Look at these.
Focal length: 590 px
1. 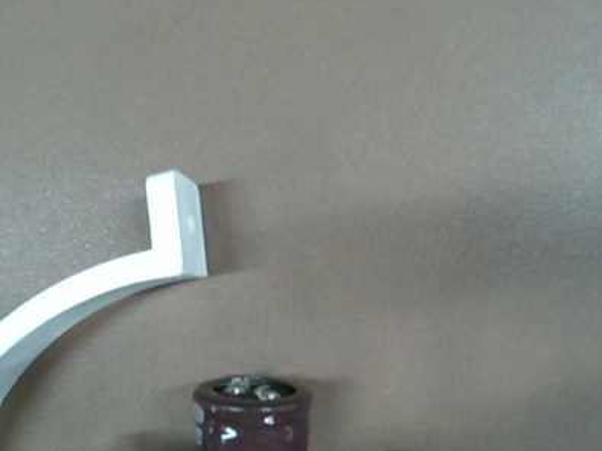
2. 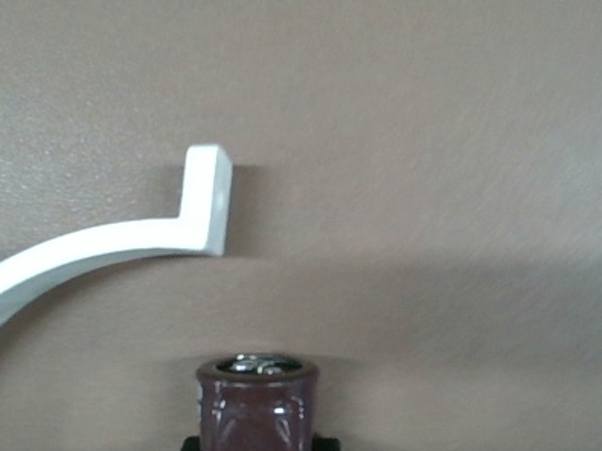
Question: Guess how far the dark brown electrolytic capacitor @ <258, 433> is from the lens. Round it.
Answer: 5 inches

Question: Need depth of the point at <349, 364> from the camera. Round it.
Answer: 6 inches

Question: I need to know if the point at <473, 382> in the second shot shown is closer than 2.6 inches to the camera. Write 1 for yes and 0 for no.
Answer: 0

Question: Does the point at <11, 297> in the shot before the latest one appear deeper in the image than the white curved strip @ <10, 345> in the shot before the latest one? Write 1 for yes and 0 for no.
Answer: 1

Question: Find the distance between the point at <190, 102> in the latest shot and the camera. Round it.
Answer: 6 inches

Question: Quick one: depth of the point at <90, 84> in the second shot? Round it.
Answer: 6 inches

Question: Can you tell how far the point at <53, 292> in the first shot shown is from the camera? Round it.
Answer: 5 inches

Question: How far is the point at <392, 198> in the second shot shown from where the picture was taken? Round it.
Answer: 6 inches

